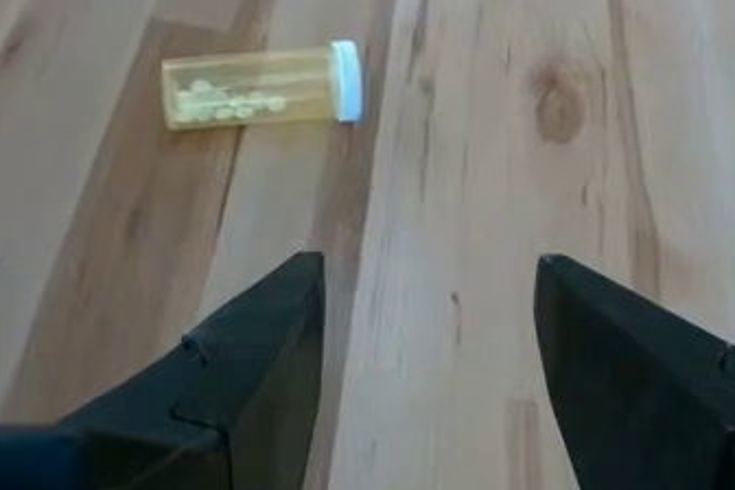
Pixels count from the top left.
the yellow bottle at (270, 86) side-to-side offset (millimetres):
48 to the left
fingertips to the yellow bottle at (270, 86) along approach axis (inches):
5.6
